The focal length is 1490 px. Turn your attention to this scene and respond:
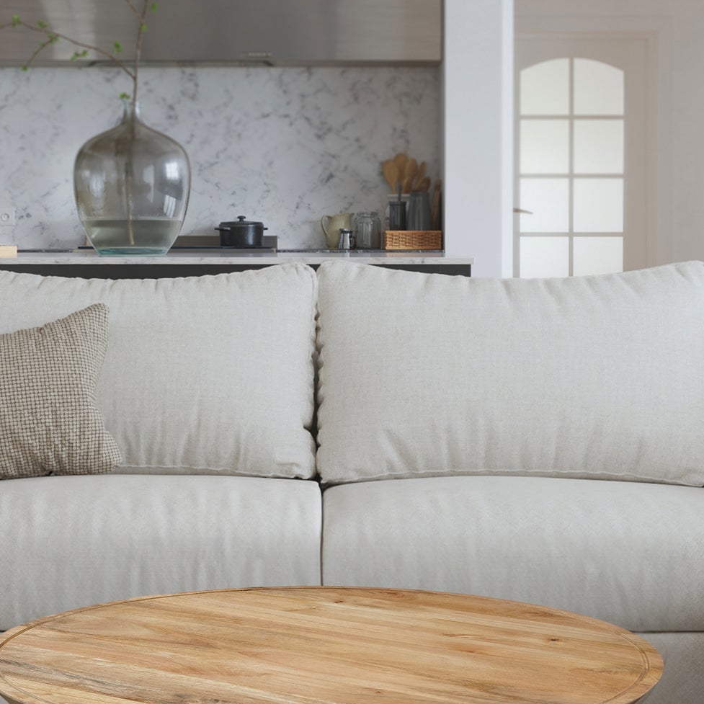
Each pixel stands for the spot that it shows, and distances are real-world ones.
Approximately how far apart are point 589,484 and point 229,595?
1047 millimetres

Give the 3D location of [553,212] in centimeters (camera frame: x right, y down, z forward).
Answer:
(113, -77, 847)

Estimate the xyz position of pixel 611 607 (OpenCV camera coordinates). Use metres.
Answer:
(0.48, 0.47, 2.72)

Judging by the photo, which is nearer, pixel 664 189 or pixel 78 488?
pixel 78 488

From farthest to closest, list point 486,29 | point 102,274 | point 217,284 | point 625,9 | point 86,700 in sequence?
point 625,9
point 486,29
point 102,274
point 217,284
point 86,700

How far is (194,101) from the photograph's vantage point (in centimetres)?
734

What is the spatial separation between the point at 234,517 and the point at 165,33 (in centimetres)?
451

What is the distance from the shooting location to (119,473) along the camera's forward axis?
317 centimetres

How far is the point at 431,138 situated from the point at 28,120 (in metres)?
1.94

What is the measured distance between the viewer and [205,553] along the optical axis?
276cm

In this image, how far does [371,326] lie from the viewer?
3305 mm

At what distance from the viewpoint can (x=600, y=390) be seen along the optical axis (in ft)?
10.5

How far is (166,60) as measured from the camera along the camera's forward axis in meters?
7.00

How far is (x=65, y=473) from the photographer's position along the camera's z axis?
313cm

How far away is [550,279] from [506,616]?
54.5 inches

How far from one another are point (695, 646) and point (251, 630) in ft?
3.53

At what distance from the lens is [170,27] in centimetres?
691

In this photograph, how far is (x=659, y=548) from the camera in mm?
2731

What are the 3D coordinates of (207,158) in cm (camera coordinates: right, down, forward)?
(-70, -93, 735)

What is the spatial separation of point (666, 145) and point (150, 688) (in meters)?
6.97

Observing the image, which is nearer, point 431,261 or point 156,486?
point 156,486

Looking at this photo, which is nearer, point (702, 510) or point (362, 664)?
point (362, 664)

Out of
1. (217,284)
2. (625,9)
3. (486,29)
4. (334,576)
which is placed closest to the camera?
(334,576)
